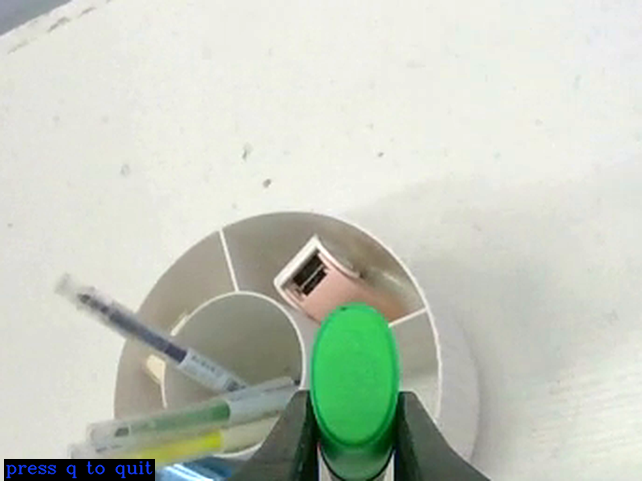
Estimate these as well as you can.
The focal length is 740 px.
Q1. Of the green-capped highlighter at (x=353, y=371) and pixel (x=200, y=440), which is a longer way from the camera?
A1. pixel (x=200, y=440)

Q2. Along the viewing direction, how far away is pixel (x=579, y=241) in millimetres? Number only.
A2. 354

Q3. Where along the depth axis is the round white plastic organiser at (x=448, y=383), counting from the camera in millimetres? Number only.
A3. 270

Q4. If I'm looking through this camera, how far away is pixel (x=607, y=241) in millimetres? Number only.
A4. 348

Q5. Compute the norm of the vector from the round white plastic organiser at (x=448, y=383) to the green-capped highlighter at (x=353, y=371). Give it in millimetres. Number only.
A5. 154

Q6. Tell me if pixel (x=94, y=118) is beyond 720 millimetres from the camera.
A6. no

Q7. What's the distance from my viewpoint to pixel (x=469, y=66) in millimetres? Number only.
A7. 413

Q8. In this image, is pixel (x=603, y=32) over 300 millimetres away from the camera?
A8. yes

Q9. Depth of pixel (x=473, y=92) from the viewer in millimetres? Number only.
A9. 406

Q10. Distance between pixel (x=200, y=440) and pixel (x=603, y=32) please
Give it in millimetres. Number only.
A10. 293

